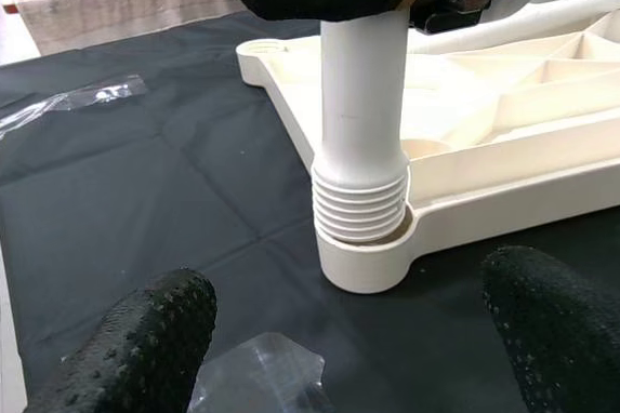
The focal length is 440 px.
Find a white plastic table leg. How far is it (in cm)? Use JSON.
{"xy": [359, 174], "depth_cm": 20.6}
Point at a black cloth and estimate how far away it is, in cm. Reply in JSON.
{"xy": [115, 195], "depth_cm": 34.4}
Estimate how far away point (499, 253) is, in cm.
9.7
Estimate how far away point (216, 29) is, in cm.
66.7
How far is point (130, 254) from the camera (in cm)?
29.1
